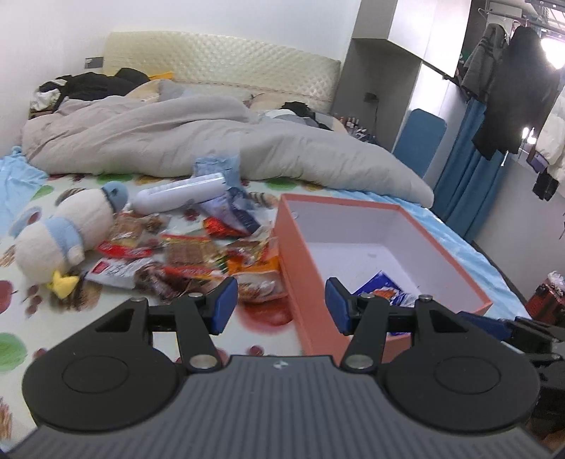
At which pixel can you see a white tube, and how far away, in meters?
[180, 194], 0.542 meters

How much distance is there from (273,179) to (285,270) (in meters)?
0.448

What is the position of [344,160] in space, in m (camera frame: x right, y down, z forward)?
(0.209, -0.205, 0.867)

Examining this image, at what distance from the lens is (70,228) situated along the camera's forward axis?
1.040 ft

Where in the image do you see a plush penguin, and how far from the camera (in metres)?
(60,237), 0.293 metres

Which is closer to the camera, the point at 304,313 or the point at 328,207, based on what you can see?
the point at 304,313

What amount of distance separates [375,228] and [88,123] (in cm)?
96.7

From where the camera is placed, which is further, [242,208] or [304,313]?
[242,208]

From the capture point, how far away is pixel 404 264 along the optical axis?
56.7 centimetres

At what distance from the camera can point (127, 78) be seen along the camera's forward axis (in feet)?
3.886

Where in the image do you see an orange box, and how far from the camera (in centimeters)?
[297, 268], 39.9 centimeters

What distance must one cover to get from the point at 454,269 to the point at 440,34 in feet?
6.384

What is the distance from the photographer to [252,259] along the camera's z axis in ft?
1.532

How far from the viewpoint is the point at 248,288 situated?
0.403 metres

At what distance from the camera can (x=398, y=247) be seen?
0.593 m

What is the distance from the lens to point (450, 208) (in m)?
2.096

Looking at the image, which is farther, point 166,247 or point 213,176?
point 213,176

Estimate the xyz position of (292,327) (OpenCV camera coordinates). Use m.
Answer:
(0.016, 0.165, 0.388)

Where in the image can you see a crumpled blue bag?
(226,170)

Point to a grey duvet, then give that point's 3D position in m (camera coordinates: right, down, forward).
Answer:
[177, 141], at (-0.298, -0.224, 0.681)

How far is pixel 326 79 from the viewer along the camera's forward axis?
1.848 meters

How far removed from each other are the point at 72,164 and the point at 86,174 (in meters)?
0.056
